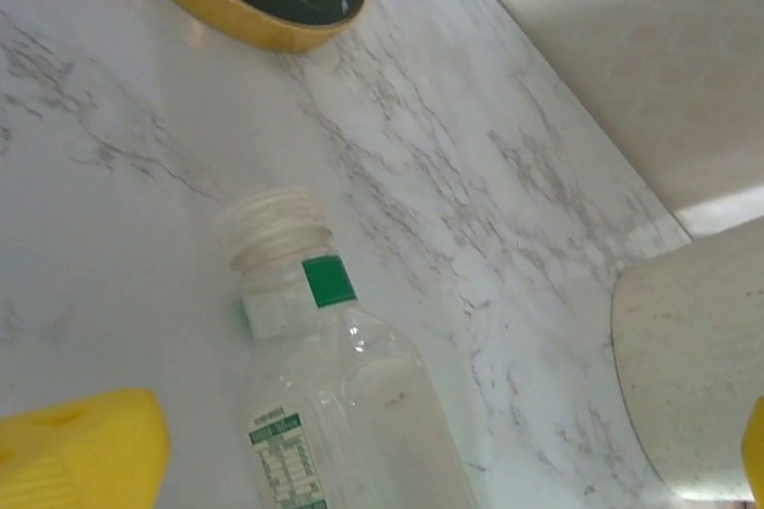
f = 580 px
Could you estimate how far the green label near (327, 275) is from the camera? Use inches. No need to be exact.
8 inches
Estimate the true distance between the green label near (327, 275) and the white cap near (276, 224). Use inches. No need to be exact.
1 inch
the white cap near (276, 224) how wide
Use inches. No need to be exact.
1 inch
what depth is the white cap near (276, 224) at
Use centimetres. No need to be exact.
21 centimetres
